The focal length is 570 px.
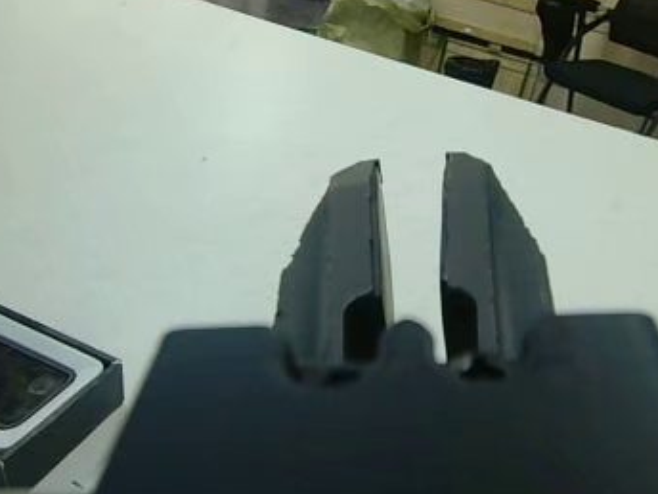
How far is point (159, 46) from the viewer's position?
2.025 ft

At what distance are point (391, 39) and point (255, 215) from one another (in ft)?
8.012

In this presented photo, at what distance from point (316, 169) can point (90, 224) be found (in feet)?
0.506

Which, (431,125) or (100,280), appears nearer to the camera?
(100,280)

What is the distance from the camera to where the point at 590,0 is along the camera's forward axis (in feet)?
6.778

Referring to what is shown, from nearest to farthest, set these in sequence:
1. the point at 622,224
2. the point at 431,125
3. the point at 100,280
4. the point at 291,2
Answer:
the point at 100,280 → the point at 622,224 → the point at 431,125 → the point at 291,2

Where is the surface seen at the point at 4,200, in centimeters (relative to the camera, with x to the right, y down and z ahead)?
(-17.5, -2.7, 34.2)

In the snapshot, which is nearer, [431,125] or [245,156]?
[245,156]

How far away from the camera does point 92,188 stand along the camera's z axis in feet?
1.191

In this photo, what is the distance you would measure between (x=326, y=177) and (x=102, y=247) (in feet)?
0.517

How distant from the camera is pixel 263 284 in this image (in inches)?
11.95

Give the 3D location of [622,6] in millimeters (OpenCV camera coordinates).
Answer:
(1209, -994, 2128)

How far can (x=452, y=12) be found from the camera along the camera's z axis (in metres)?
2.692

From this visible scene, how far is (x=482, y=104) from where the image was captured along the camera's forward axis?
606 mm

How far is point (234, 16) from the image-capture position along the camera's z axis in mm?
773

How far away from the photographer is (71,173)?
37.6 cm

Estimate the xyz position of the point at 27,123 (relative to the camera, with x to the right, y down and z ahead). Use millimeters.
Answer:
(-207, -87, 426)

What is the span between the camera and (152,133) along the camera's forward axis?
0.439 meters

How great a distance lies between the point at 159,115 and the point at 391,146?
0.185 m

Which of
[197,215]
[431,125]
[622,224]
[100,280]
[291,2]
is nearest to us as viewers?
[100,280]

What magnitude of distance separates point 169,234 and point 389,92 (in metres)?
0.340

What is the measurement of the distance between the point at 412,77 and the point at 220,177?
34.9 cm

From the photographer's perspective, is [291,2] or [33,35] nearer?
[33,35]
